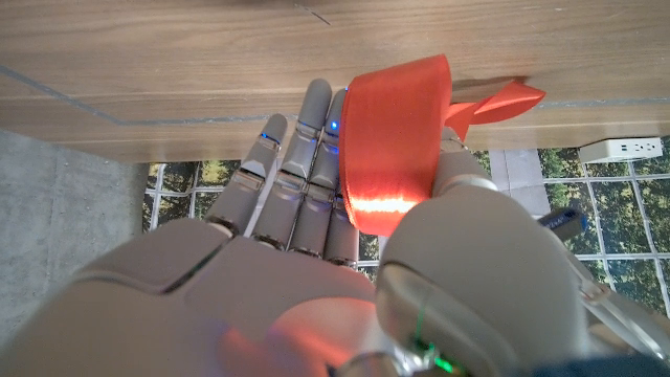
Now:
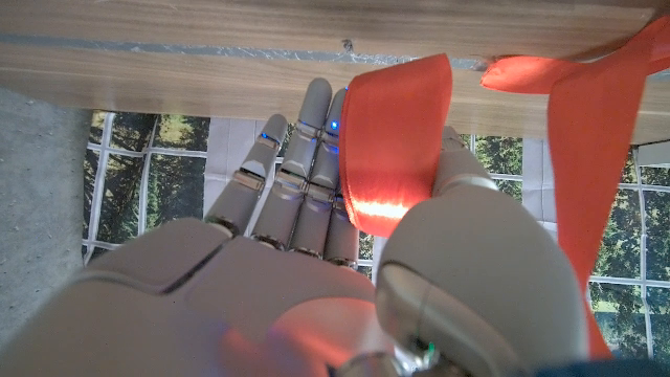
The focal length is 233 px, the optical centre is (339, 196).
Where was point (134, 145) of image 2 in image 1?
[179, 187]
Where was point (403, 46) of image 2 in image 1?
hidden
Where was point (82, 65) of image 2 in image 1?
[164, 133]
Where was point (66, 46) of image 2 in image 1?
[162, 124]
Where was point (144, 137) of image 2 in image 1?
[187, 180]
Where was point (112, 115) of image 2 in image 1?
[163, 165]
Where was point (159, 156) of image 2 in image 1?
[202, 194]
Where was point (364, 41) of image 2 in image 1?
hidden
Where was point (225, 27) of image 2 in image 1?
[273, 105]
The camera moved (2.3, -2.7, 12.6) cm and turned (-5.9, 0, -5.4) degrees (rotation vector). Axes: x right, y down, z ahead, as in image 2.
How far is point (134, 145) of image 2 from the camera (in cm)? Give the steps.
Match in image 1: (179, 187)
Lens distortion: small
With the camera's turn undone = (179, 187) rotated by (5.9, 0, 5.4) degrees = (180, 148)
Parallax in x = 180 - 134 = 46 px
Pixels from centre = 180 - 339 = -159 px
Depth = (focal length * move right - pixels from centre * move ahead) / parallax = (233 * 2.3 - (-159) * 12.6) / 46 = (535.9 - (-2003.4)) / 46 = 2539.3 / 46 = 55.2 cm
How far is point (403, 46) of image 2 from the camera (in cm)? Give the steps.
Match in image 1: hidden, so can't triangulate
Depth ~ 24.3 cm
